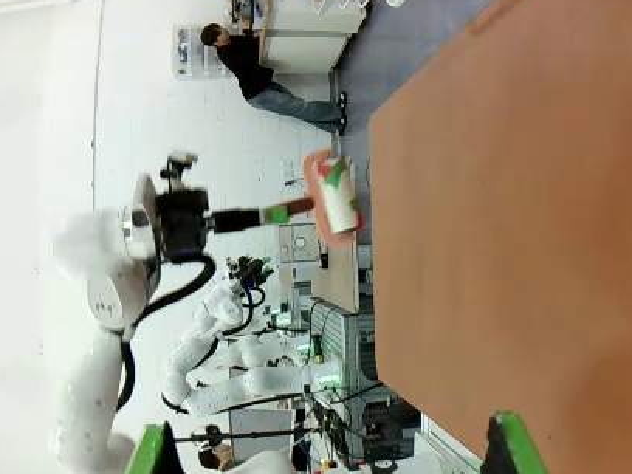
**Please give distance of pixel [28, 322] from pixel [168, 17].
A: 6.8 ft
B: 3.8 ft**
A

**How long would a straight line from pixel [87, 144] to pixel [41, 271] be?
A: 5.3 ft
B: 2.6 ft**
B

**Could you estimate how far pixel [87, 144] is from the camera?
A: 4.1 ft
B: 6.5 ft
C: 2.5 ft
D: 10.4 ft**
D

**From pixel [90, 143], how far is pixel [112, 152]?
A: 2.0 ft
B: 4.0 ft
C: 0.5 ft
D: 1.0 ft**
C

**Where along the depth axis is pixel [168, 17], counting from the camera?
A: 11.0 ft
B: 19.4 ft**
A

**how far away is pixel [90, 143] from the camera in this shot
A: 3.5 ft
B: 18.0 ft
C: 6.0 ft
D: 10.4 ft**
D

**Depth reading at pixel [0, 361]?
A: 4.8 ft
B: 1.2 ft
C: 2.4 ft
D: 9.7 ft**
D

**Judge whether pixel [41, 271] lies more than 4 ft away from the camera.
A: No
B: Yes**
B

